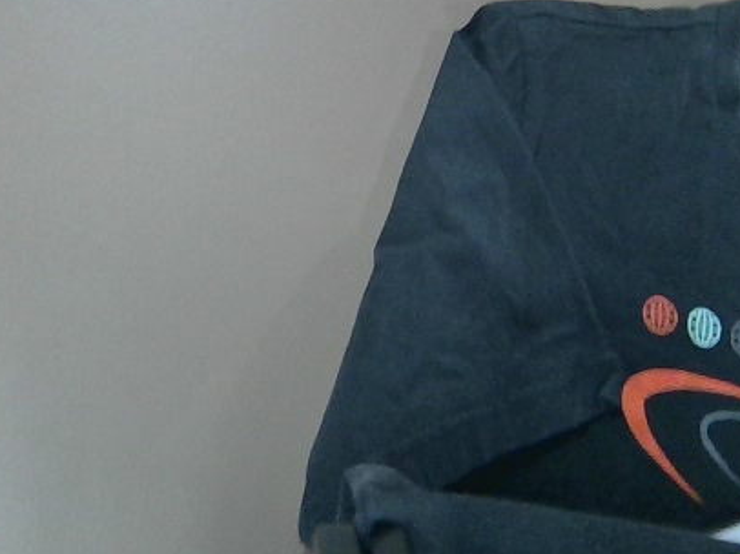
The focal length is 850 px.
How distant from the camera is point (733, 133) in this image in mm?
439

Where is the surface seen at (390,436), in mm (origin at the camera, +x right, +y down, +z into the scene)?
(7, 58, 313)

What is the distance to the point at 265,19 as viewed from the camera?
37.4 cm

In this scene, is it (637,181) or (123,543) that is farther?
(637,181)

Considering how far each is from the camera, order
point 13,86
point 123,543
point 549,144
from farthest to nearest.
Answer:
point 549,144 > point 13,86 > point 123,543

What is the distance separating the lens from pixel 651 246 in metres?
0.398

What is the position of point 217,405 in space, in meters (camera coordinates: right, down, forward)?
(-0.056, 0.048, 0.310)

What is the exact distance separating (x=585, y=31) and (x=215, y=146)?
0.207m

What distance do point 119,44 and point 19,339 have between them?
0.131 meters

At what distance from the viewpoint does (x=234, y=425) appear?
0.310 metres

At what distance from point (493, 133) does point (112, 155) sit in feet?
0.553

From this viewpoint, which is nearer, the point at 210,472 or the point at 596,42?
the point at 210,472

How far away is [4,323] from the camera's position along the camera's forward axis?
297 mm

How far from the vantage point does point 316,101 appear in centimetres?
36.8

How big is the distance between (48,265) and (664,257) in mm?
268

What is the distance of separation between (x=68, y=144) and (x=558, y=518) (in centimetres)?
23.8

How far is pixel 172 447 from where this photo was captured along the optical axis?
30.1 centimetres

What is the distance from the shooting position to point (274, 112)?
0.360 m

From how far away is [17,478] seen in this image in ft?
0.927

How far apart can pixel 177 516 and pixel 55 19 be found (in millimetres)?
206

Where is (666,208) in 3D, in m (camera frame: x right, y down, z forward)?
(0.137, -0.032, 0.408)

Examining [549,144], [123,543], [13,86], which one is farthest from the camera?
[549,144]

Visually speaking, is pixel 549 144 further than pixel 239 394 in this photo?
Yes
